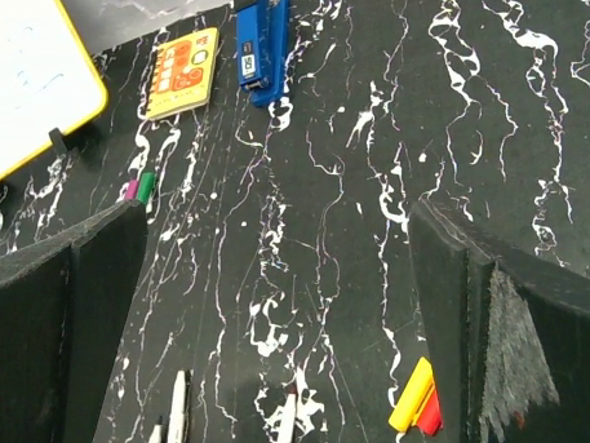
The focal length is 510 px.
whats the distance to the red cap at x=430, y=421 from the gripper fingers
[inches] 7.9 inches.
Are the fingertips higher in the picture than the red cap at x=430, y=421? Yes.
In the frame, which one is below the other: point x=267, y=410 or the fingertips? Point x=267, y=410.
